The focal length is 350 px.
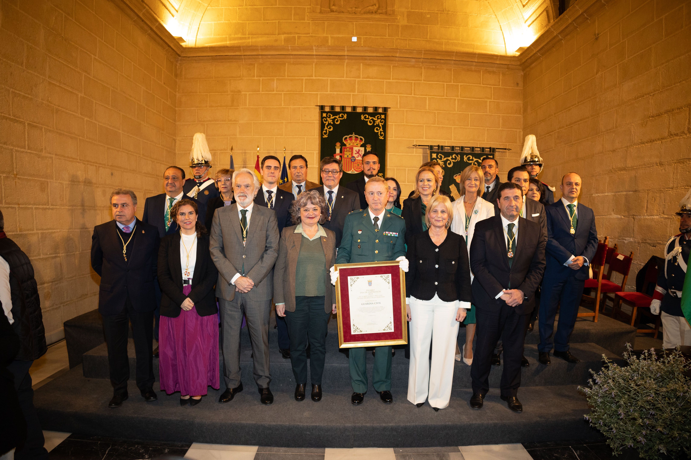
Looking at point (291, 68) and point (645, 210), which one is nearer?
point (645, 210)

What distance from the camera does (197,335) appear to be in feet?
9.15

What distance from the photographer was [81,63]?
4.72 metres

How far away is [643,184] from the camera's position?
4699mm

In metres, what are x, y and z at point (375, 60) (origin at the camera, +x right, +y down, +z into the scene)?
(0.60, -3.45, 7.10)

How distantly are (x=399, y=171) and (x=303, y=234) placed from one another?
486 cm

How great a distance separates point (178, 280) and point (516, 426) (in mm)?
2827

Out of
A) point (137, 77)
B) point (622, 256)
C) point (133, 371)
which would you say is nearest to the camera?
point (133, 371)

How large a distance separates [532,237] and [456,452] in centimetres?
173

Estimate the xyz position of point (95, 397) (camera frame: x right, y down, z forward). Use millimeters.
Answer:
(-2065, 1382, 2891)

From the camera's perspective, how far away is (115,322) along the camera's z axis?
109 inches

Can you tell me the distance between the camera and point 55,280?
14.3 ft

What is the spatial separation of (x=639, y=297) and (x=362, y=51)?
6127 mm

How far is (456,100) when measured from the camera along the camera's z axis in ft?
23.8

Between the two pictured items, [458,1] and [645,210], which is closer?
[645,210]

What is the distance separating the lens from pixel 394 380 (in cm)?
320

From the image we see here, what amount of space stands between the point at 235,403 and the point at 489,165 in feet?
11.9

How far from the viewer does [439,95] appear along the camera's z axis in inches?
285

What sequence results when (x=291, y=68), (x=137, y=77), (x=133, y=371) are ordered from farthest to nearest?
1. (x=291, y=68)
2. (x=137, y=77)
3. (x=133, y=371)

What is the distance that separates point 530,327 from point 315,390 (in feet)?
8.04

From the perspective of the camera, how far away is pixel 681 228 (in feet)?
11.6

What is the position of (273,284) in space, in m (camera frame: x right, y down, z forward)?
(-0.60, 0.45, 2.92)

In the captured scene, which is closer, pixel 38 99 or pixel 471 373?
pixel 471 373
